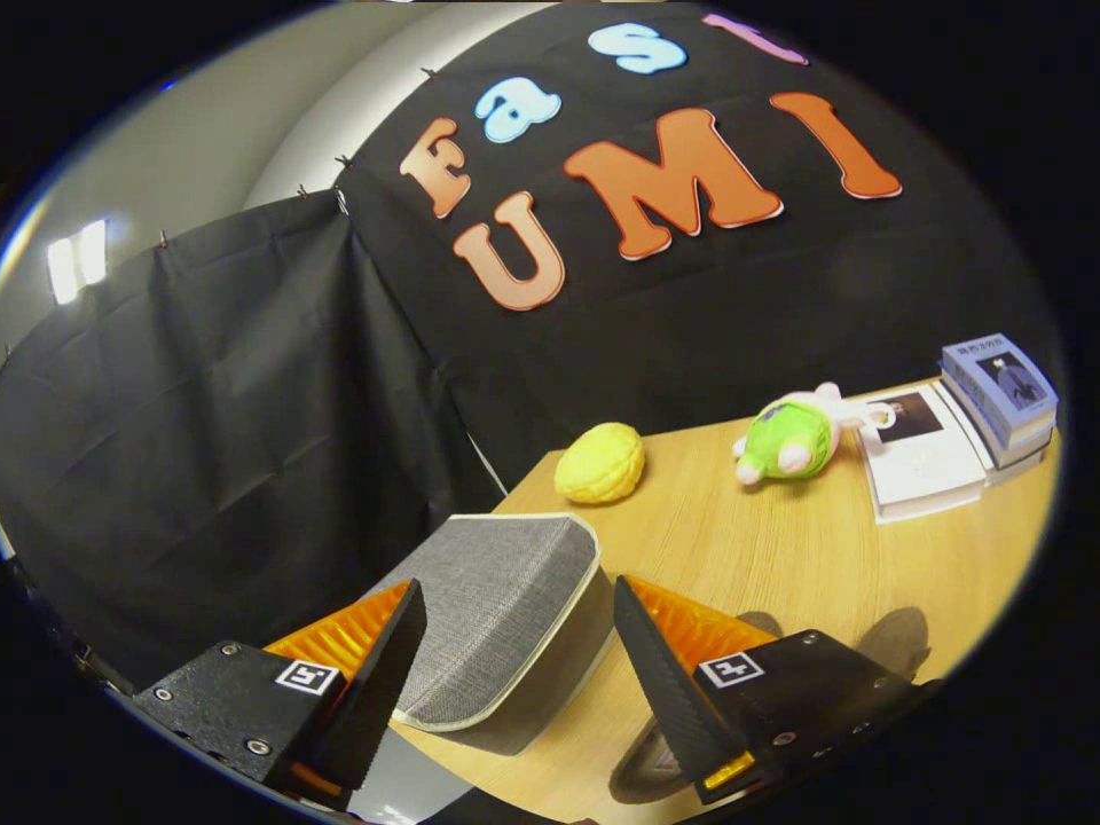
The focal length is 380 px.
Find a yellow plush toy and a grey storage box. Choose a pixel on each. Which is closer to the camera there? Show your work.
Yellow plush toy: pixel (602, 465), depth ≈ 58.3 cm
Grey storage box: pixel (504, 568), depth ≈ 29.8 cm
Compare the depths: 29.8 < 58.3
Closer to the camera: grey storage box
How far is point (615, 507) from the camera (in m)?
0.599
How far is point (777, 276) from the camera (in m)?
0.514
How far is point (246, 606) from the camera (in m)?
0.683
